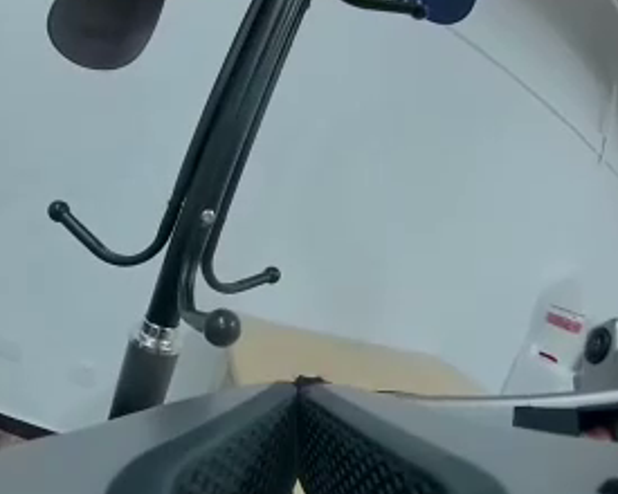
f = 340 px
Prompt: Could you work out the distance between the coat rack at (228, 117) and point (304, 218)? Reply in plain English.
Response: approx 99 cm

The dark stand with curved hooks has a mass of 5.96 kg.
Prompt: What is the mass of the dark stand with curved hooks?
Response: The dark stand with curved hooks has a mass of 5.96 kg.

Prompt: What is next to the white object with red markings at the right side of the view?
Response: A grey object with a round black part is next to it.

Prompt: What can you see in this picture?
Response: I can see a tilted view of a dark stand with curved, ball-tipped hooks in front of a pale wall, with a cream-coloured object behind my gripper's fingers.

